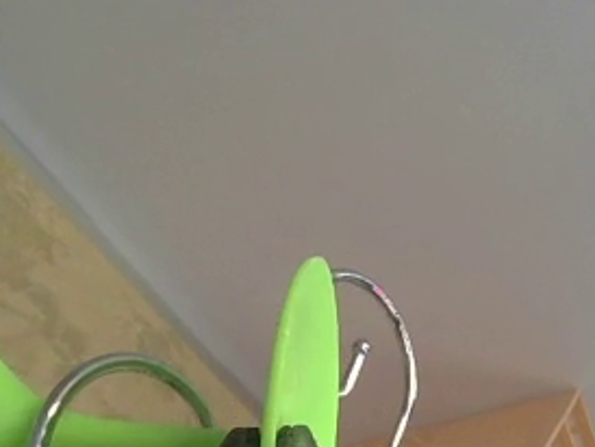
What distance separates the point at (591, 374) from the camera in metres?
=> Approx. 0.728 meters.
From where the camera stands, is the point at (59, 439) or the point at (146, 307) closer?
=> The point at (59, 439).
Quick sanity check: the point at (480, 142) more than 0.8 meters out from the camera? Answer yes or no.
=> No.
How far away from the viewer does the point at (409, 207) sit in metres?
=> Approx. 0.652 meters.
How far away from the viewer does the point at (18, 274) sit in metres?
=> Approx. 0.603 meters.
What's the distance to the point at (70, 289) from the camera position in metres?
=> Approx. 0.643 meters.
